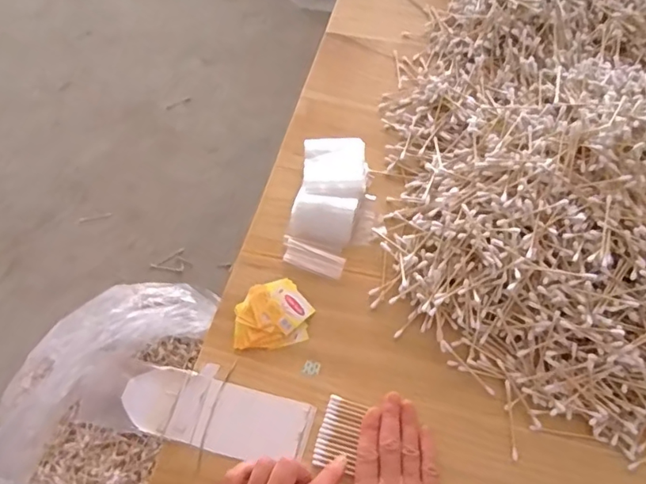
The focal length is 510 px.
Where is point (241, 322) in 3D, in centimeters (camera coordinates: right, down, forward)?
(-8.0, 7.9, 50.4)

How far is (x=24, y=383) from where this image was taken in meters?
0.892

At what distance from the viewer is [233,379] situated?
0.489 m

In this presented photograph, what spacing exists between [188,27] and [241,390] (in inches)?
46.18

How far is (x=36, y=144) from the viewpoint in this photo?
1.352m

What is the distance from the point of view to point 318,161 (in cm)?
56.3

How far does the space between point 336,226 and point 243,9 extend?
1086 millimetres

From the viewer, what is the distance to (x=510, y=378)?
1.522ft

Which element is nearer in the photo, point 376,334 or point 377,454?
point 377,454

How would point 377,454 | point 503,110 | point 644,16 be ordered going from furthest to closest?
point 644,16, point 503,110, point 377,454

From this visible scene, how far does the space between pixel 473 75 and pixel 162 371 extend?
1.584 ft

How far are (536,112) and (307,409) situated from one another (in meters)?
0.392

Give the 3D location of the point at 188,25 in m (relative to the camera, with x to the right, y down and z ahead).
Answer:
(-0.359, -0.577, 1.382)

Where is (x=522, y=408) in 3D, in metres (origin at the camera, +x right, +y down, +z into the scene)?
(0.179, 0.149, 0.452)

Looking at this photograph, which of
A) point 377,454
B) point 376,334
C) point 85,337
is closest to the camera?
point 377,454

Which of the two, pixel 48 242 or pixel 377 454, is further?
pixel 48 242

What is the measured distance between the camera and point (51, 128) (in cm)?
135.5

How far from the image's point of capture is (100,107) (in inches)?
51.82

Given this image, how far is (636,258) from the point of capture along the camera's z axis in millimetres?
461

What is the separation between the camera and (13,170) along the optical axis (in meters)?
1.337

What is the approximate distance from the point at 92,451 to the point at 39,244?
1.706ft

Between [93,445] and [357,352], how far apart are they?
53.6cm

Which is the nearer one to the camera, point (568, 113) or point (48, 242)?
point (568, 113)
